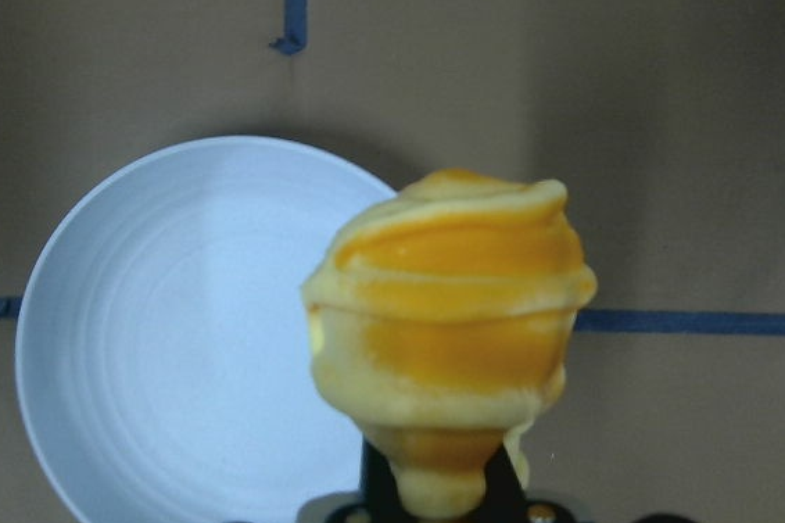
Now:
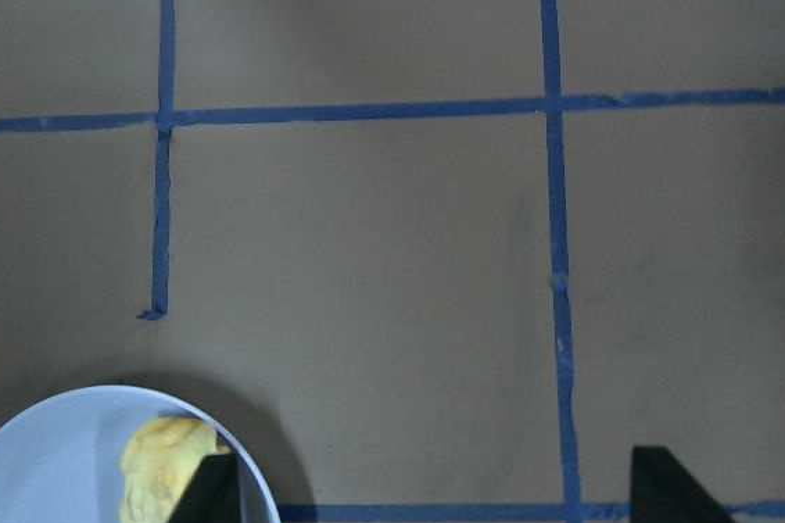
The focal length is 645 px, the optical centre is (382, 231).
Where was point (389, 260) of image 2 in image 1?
out of view
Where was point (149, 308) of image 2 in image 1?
[282, 36]
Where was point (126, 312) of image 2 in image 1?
[250, 42]
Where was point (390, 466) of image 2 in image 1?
[610, 260]
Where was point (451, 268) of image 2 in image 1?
out of view
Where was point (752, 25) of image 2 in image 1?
out of view
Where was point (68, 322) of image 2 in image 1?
[168, 54]
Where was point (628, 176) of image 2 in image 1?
out of view
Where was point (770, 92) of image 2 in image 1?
out of view
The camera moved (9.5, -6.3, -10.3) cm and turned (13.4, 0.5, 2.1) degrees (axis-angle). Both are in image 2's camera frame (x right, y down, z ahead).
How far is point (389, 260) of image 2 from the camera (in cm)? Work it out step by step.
Same point in image 1: out of view, so can't triangulate
Depth by eye: about 39.3 cm
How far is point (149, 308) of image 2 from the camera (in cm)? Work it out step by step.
Same point in image 1: (282, 36)
Lens distortion: small
Corrected for the turn = (282, 36) rotated by (-13.4, -0.5, -2.1) degrees = (276, 196)
Shift in x = 276 - 149 = 127 px
Pixels from centre = 276 - 382 = -106 px
Depth = (focal length * move right - pixels from centre * move ahead) / shift = (645 * 9.5 - (-106) * (-10.3)) / 127 = (6127.5 - 1091.8) / 127 = 5035.7 / 127 = 39.7 cm
